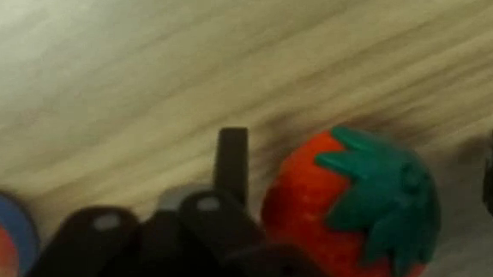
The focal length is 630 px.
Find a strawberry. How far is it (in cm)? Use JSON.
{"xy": [351, 214], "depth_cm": 14.8}
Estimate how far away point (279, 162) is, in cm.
18.4
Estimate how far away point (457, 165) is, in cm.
17.9
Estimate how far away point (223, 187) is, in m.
0.130
